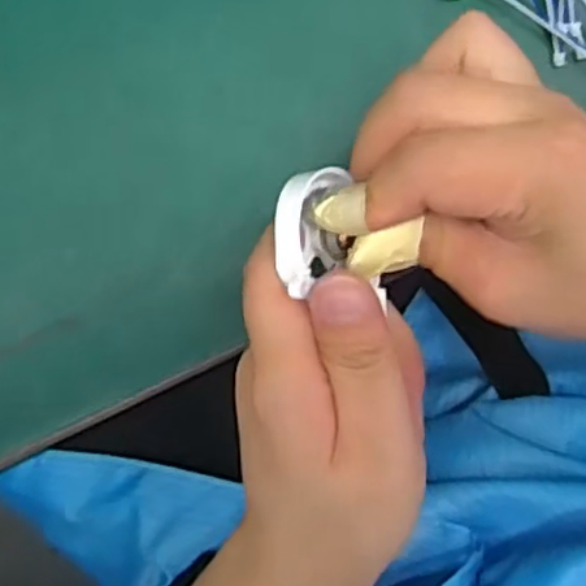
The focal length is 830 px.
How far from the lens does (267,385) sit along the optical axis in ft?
0.856

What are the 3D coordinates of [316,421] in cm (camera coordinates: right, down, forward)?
(0.8, 3.9, 25.4)

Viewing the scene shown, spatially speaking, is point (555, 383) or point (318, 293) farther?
point (555, 383)

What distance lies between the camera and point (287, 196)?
0.862ft

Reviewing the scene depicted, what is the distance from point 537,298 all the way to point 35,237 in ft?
0.674

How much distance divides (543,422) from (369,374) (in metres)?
0.228

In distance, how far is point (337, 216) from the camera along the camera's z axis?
261 millimetres

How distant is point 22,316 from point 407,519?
0.181m

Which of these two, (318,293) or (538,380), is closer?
(318,293)

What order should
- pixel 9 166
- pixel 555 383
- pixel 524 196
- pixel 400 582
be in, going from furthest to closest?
pixel 555 383 → pixel 400 582 → pixel 9 166 → pixel 524 196

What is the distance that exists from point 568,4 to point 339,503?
212mm

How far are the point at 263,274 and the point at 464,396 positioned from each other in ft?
0.820

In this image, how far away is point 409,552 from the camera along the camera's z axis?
0.394 m

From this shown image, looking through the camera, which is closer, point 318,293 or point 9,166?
point 318,293

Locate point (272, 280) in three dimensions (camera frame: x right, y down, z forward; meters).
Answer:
(-0.006, -0.004, 0.261)

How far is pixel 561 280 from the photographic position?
9.69 inches

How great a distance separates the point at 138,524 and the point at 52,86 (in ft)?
0.894

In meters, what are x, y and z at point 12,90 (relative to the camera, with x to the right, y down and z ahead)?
(-0.113, -0.083, 0.343)

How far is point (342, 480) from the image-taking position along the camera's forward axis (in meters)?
0.253

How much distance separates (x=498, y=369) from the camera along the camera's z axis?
1.532 ft

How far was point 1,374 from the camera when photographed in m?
0.353

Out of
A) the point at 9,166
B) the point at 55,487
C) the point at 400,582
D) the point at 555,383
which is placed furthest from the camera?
the point at 55,487

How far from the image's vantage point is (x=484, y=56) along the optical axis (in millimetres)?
258
